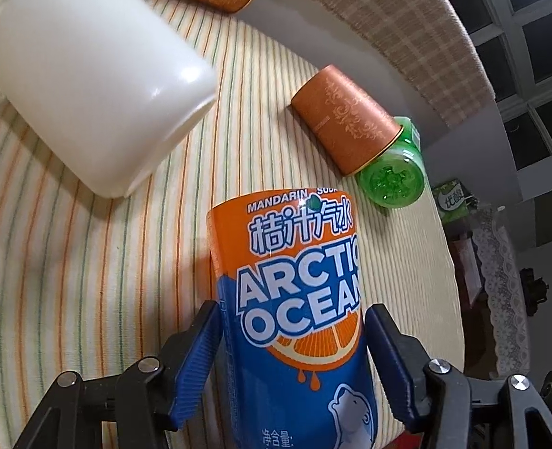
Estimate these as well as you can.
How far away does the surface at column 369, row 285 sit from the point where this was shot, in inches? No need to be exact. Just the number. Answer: 9
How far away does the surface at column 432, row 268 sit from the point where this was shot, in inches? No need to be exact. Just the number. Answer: 14
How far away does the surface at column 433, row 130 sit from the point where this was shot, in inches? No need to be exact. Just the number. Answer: 20
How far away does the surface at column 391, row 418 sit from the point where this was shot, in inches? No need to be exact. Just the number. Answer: 8
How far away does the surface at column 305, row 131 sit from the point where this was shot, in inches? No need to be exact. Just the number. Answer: 10
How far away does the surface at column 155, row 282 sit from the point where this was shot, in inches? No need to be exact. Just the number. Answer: 5
